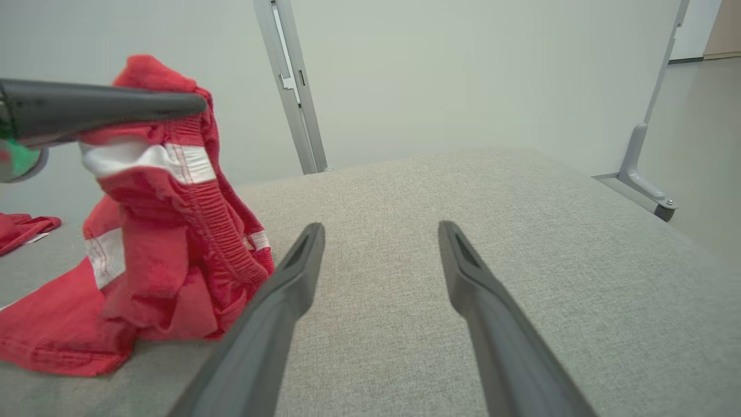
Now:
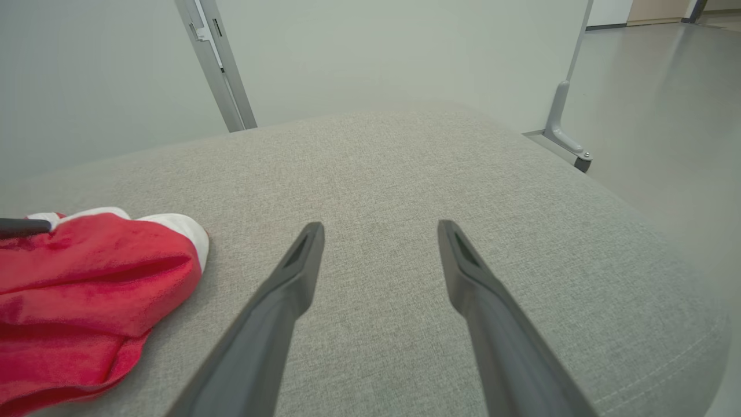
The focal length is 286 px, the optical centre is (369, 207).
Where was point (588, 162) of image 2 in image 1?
[671, 211]
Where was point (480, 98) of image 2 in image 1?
[548, 140]
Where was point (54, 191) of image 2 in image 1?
hidden
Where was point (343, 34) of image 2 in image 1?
[412, 81]
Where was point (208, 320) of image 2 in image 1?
[312, 368]
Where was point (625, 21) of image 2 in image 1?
[701, 54]
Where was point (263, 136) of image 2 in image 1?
[344, 181]
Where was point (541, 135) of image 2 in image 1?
[614, 179]
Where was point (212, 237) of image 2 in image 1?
hidden
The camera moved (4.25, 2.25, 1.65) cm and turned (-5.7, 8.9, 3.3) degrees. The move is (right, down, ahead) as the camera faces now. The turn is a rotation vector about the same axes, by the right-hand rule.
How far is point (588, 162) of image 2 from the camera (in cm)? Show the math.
Same point in image 1: (671, 211)
Lens distortion: too large to triangulate
Depth by eye ≈ 91.1 cm
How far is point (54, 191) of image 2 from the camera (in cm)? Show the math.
Same point in image 1: hidden, so can't triangulate
Depth by eye ≈ 33.6 cm
